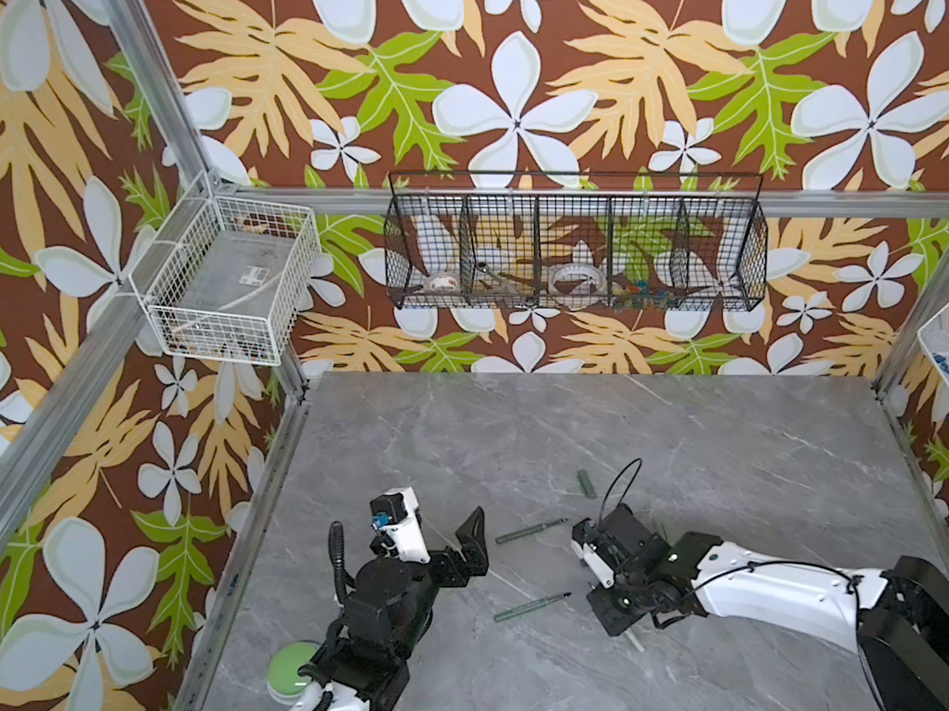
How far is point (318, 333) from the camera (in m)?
1.17
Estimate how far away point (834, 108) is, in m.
0.86
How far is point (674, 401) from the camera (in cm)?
120.2
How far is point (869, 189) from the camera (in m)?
0.94
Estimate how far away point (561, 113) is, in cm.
85.8
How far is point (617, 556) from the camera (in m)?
0.71
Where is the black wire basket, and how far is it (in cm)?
(467, 242), 98.5 cm
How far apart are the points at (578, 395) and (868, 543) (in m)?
0.58
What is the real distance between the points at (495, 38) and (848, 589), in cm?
76.8
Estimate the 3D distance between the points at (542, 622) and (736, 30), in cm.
84.4
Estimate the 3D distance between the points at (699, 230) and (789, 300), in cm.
25.7
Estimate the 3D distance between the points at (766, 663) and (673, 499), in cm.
29.9
